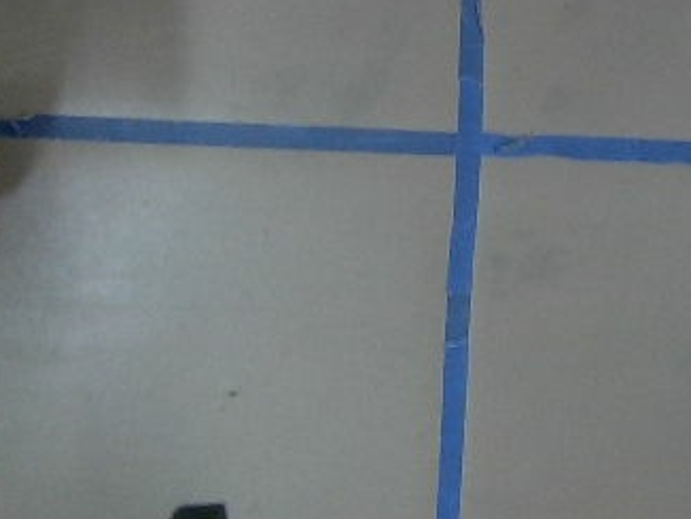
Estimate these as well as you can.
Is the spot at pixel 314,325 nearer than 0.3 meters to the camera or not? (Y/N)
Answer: N
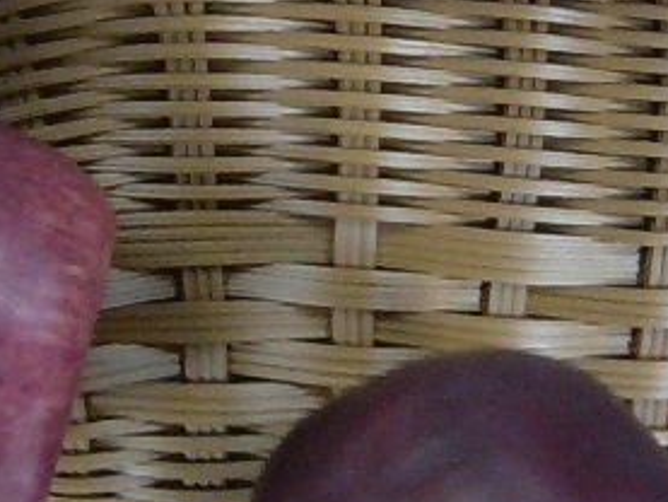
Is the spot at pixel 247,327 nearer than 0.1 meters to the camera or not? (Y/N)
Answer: N
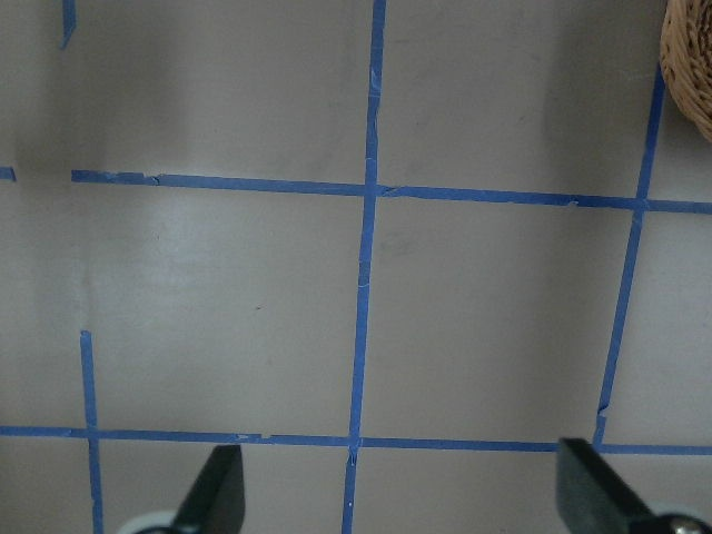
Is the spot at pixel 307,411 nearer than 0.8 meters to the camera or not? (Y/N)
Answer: Y
